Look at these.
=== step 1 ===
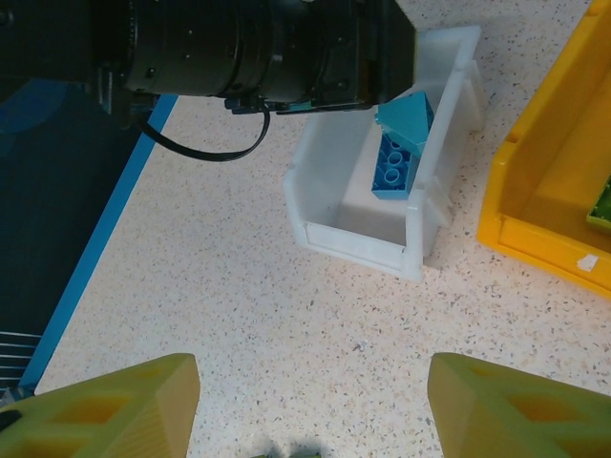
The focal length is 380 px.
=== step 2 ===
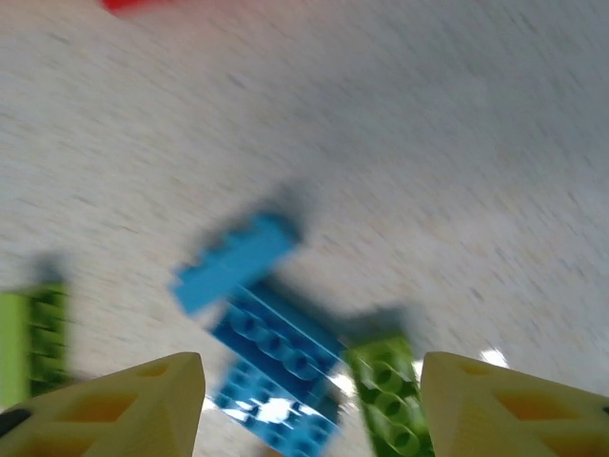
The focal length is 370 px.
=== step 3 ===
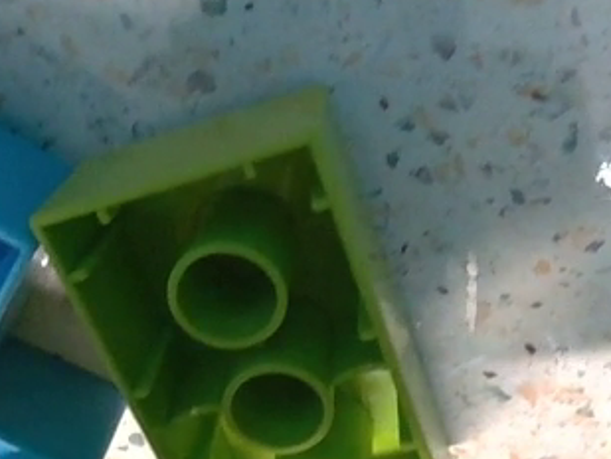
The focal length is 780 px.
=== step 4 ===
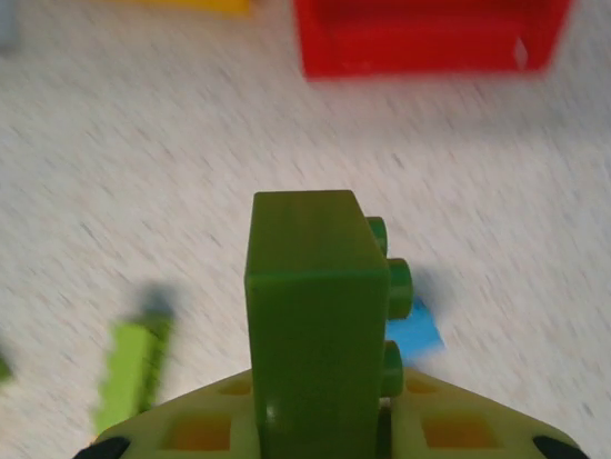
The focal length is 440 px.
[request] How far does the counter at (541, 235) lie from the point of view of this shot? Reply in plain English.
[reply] The counter at (541, 235) has a depth from the camera of 23.1cm.
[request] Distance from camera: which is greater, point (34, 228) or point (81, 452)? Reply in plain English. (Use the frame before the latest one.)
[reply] Between point (34, 228) and point (81, 452), the greater distance from the camera belongs to point (81, 452).
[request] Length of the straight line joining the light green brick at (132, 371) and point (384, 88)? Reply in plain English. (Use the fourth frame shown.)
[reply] As the crow flies, the light green brick at (132, 371) to point (384, 88) is 20.5cm.
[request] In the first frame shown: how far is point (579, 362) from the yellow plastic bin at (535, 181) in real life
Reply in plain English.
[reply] The 3D distance between the yellow plastic bin at (535, 181) and point (579, 362) comes to 12.3cm.
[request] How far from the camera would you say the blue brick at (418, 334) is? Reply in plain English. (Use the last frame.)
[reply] From the look of it, the blue brick at (418, 334) is 21.0cm from the camera.
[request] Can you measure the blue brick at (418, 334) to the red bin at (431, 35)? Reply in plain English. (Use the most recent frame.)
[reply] The direct distance between the blue brick at (418, 334) and the red bin at (431, 35) works out to 14.1cm.
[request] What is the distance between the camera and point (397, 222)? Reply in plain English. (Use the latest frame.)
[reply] In camera coordinates, point (397, 222) has a depth of 24.2cm.
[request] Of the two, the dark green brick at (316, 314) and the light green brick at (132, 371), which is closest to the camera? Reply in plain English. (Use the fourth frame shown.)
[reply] In the depth comparison of the dark green brick at (316, 314) and the light green brick at (132, 371), the closer one is the dark green brick.
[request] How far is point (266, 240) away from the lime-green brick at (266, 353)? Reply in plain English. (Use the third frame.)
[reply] The distance of point (266, 240) from the lime-green brick at (266, 353) is about 1.4cm.
